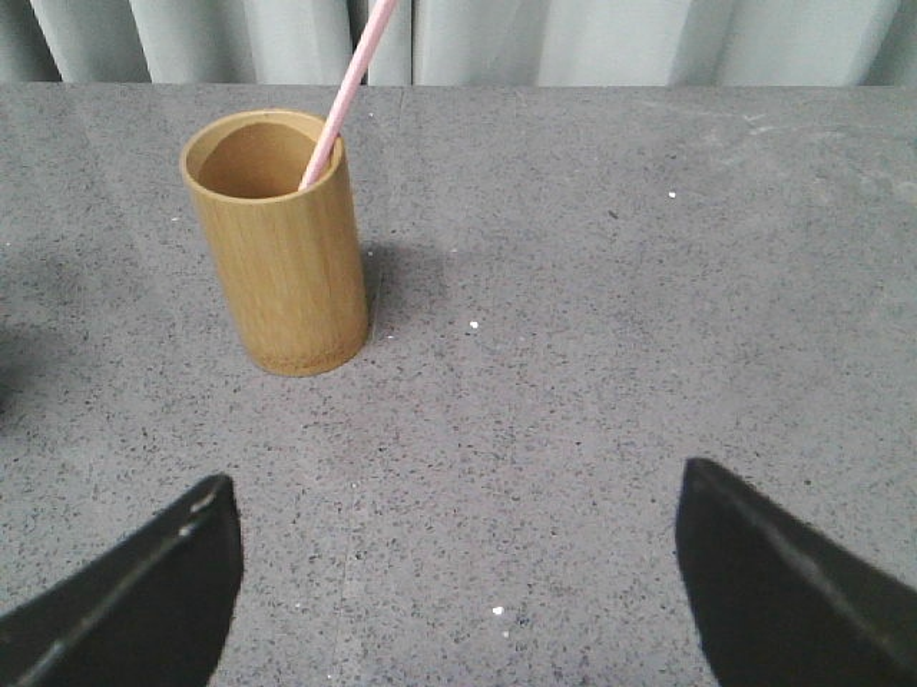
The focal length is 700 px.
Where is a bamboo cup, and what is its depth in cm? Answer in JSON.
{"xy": [284, 244], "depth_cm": 33.3}
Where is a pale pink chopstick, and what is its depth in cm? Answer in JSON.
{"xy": [333, 125], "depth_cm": 34.8}
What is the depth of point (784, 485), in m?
0.365
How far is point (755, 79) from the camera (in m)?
0.679
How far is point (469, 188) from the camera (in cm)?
53.9
